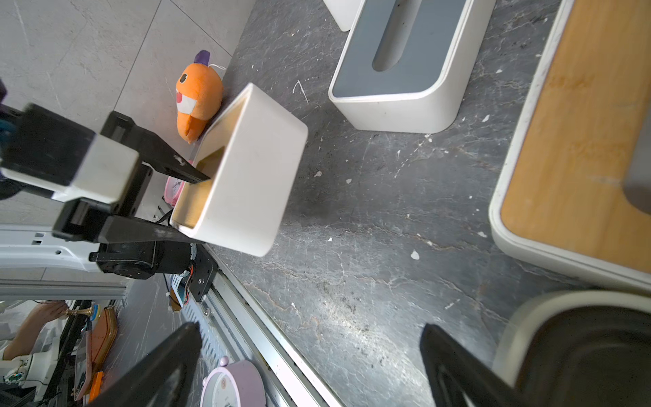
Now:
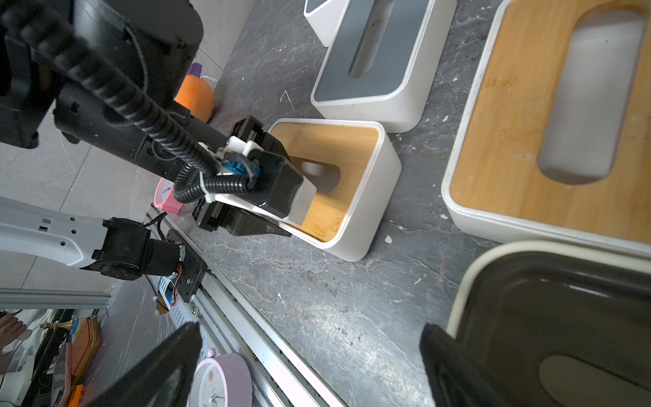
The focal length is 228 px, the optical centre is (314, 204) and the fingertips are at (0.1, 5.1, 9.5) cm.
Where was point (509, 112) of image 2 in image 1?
[583, 121]
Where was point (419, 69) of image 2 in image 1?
[459, 62]
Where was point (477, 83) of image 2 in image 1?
[539, 82]
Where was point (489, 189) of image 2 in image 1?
[554, 217]
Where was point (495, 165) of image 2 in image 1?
[562, 188]
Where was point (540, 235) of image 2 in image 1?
[626, 283]
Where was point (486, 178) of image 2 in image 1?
[550, 204]
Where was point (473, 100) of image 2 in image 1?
[532, 104]
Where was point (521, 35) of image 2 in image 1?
[602, 19]
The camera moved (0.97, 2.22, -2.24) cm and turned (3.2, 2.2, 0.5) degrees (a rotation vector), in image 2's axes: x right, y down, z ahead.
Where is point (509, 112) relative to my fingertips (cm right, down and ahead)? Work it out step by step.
In image 1: (583, 121)
Lens distortion: small
With the camera's turn undone = (583, 121) rotated by (-3.2, -2.2, -0.5) degrees = (558, 136)
Shift in x = 558 - 509 = 49 px
Pixels from centre = 558 - 314 = 244 px
Depth = (focal length * move right - pixels from centre * move ahead) / shift = (228 * 0.97 - 244 * (-2.24)) / 49 = (221.16 - (-546.56)) / 49 = 767.72 / 49 = 15.7 cm
Right of the camera ~ 13.5 cm
Down from the camera ~ -5.9 cm
Offset = (right, down, depth) - fingertips = (13.5, -5.9, 15.7) - (0.1, 5.1, 9.5) = (13.4, -11.0, 6.2) cm
Would closing now pinch that exact spot? no
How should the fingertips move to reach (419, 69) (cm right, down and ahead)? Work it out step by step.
In image 1: (459, 62)
Lens distortion: small
With the camera's turn undone = (459, 62) rotated by (-3.2, -2.2, -0.5) degrees = (442, 81)
Shift in x = 442 - 419 = 23 px
Pixels from centre = 442 - 314 = 128 px
Depth = (focal length * move right - pixels from centre * move ahead) / shift = (228 * 0.97 - 128 * (-2.24)) / 23 = (221.16 - (-286.72)) / 23 = 507.88 / 23 = 22.1 cm
Right of the camera ~ 10.3 cm
Down from the camera ~ -12.2 cm
Offset = (right, down, depth) - fingertips = (10.3, -12.2, 22.1) - (0.1, 5.1, 9.5) = (10.2, -17.3, 12.6) cm
Would closing now pinch that exact spot? no
